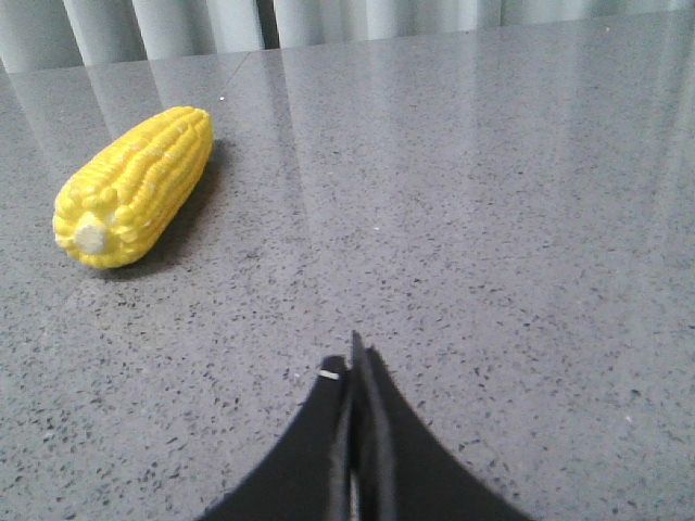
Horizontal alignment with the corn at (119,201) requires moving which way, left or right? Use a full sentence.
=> To bring the tool in line with the corn at (119,201), nudge it left.
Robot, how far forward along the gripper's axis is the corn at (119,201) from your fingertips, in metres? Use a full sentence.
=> The remaining forward travel before the fingers are even with the corn at (119,201) is 0.141 metres.
